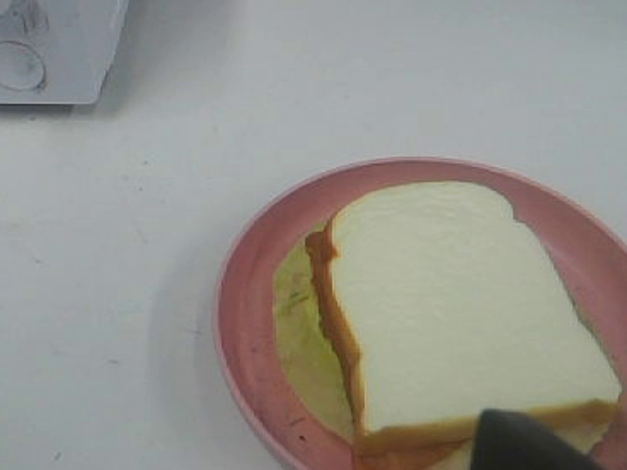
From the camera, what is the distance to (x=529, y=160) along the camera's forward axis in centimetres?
52.4

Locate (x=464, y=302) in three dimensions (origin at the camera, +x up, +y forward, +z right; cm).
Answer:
(-3.0, 38.5, 6.6)

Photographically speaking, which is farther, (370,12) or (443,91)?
(370,12)

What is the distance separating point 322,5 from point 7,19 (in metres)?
0.243

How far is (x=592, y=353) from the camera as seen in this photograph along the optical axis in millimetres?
374

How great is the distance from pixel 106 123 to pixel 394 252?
0.230m

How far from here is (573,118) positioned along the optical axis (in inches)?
21.74

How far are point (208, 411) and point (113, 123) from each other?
0.220 metres

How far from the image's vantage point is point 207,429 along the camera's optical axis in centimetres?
39.3

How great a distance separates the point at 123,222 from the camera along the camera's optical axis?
48.0 centimetres

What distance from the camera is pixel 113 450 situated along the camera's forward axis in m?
0.385

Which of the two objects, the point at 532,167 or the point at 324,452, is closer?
the point at 324,452

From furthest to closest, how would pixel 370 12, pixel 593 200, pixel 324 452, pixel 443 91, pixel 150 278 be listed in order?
pixel 370 12
pixel 443 91
pixel 593 200
pixel 150 278
pixel 324 452

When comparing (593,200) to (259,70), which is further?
(259,70)

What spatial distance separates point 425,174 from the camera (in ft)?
1.549

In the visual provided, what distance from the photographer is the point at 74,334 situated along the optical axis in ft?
1.399

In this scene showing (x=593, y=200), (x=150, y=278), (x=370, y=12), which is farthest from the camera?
(x=370, y=12)

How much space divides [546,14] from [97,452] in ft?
1.443

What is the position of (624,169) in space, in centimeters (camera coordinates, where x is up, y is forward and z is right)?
(3.8, 52.3, 18.0)

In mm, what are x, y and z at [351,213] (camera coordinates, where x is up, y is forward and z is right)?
(10, 418, 18)

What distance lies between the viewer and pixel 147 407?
0.400m

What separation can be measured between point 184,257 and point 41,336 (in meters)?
0.088

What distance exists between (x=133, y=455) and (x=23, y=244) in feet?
0.494
